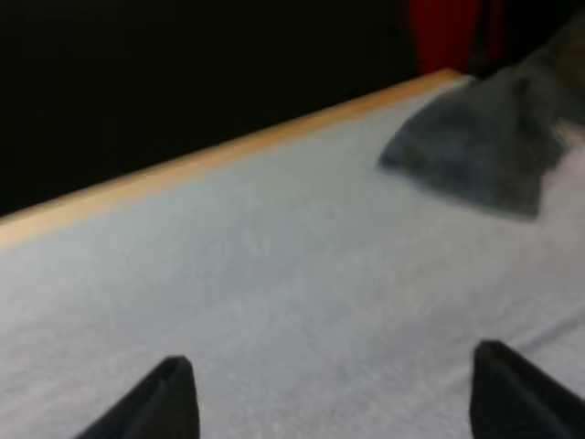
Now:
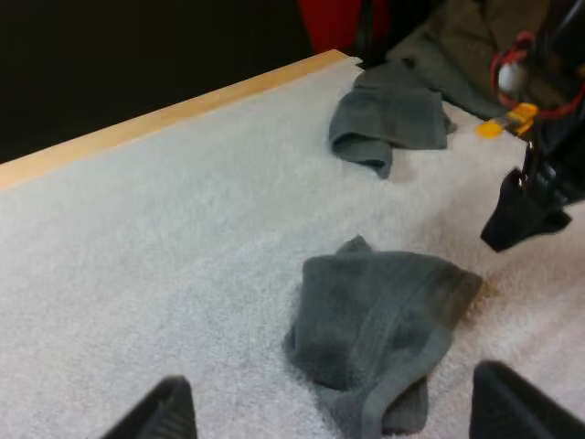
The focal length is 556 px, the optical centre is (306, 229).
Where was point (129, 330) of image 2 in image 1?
[243, 321]
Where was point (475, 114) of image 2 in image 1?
out of view
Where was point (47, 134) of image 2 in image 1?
[185, 148]
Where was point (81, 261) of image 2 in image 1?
[206, 256]
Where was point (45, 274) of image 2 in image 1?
[173, 266]
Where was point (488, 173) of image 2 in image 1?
out of view
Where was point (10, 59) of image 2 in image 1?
[158, 79]
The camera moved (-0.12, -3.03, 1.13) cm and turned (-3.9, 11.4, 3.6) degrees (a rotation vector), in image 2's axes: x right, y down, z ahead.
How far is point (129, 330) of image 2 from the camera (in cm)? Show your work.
In image 1: (243, 321)
Lens distortion: small
Without the rotation = (243, 321) rotated by (3.9, -11.4, -3.6) degrees = (133, 293)
Parallax in y = 293 - 330 = -37 px
Pixels from centre = 293 - 229 = 64 px
Depth = (focal length × move down - pixels from centre × move ahead) / parallax = (556 × (-3.03) - 64 × 1.13) / (-37) = (-1684.68 - 72.32) / (-37) = -1757 / (-37) = 47.5 cm
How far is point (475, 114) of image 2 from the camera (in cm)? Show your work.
In image 1: out of view, so can't triangulate
Estimated depth ≈ 76.1 cm
